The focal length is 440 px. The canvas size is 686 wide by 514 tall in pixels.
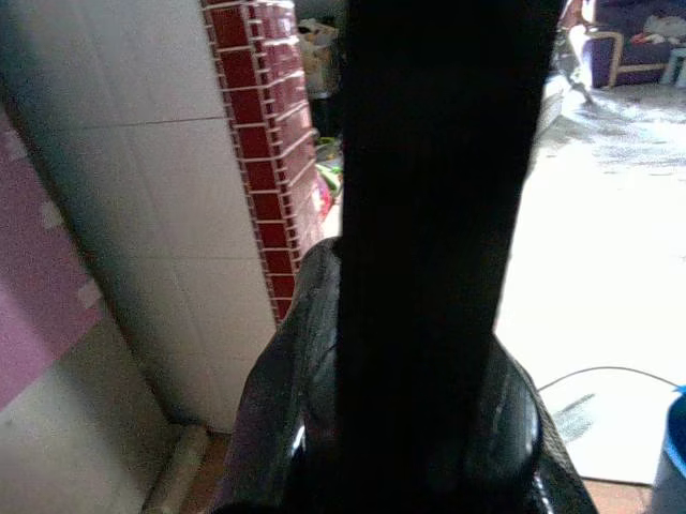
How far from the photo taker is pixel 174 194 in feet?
2.340

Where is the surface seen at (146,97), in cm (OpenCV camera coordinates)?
(-29.2, -22.8, 63.8)

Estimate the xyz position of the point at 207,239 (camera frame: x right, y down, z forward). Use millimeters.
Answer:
(-235, -24, 743)

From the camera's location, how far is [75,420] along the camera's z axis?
0.661 meters

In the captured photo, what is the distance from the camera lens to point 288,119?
2.209 feet

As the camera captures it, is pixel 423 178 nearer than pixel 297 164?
Yes

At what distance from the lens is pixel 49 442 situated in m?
0.618

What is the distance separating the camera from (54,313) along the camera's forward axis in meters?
0.629

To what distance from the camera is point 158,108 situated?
64.2cm

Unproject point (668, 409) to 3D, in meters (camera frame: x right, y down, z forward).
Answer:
(0.503, 0.244, 0.675)

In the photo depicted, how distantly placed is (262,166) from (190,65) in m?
0.165

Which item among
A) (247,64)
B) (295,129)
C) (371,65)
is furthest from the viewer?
(295,129)

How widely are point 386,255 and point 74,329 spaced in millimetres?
746

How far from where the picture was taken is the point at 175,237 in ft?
2.480

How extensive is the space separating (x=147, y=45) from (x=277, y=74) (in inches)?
7.00

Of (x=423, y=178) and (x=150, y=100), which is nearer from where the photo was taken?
(x=423, y=178)

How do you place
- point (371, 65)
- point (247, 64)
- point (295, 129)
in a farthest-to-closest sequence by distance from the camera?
1. point (295, 129)
2. point (247, 64)
3. point (371, 65)

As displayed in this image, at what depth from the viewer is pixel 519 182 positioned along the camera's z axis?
0.174ft

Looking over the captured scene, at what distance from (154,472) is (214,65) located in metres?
0.741

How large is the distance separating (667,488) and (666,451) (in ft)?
0.234

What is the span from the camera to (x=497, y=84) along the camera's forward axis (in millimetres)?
50

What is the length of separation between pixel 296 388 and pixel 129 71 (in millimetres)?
694

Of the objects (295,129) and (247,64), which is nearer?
(247,64)
